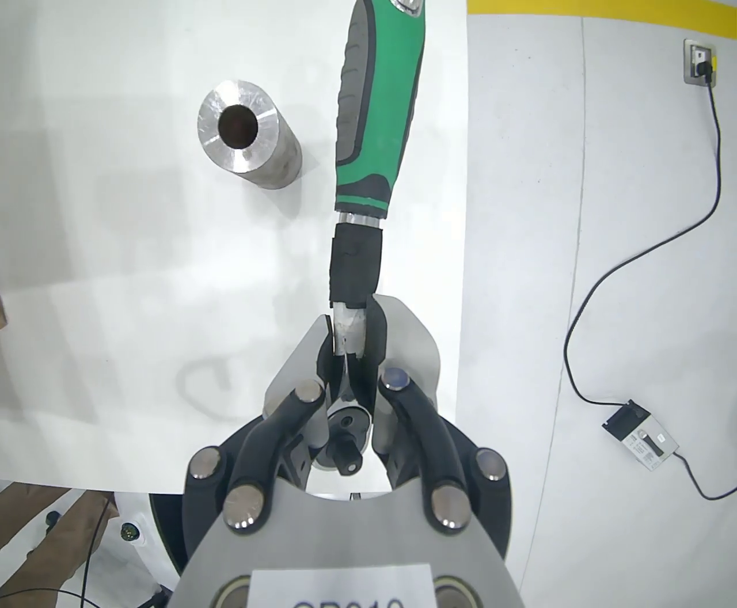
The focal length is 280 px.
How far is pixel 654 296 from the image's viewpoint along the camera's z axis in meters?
0.769

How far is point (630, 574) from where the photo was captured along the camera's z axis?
111.2 cm

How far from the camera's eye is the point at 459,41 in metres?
0.150

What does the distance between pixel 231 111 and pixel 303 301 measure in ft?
0.378

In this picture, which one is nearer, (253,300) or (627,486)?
(253,300)

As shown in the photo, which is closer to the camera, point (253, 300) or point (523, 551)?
point (253, 300)

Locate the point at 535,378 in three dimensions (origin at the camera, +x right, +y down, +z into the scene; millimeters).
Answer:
(512, 216, 843)

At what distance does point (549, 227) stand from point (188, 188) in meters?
0.837

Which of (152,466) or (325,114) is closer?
(325,114)

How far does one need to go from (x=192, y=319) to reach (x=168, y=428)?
10.0 cm

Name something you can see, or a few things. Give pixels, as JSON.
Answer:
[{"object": "hollow metal cylinder", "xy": [247, 139]}, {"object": "wrench", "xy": [378, 103]}]

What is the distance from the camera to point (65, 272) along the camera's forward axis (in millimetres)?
191

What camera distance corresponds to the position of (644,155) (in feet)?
2.257

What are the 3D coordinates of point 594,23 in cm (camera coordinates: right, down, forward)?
(58.3, -73.0, 61.5)

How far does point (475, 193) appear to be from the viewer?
28.28 inches

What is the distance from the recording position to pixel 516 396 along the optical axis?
86.0cm

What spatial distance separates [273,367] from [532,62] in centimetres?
92.4

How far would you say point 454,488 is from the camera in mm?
62
